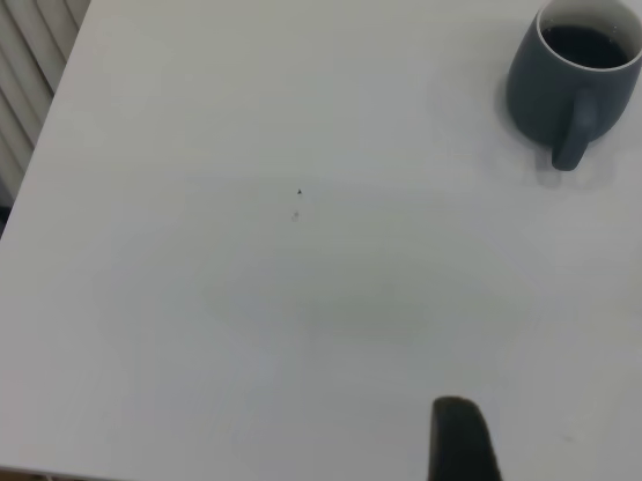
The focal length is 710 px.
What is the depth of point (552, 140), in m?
0.554
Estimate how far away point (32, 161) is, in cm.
56.0
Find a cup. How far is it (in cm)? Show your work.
Location: (570, 75)
Endpoints: (519, 47), (626, 106)
Size in pixels = sqrt((626 - 519)^2 + (106 - 47)^2) = 122 px
Physical size ≈ 9.0 cm
Depth = focal length * physical size / size in pixels = 710 * 9.0 / 122 = 52.4 cm
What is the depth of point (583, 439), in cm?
45.9
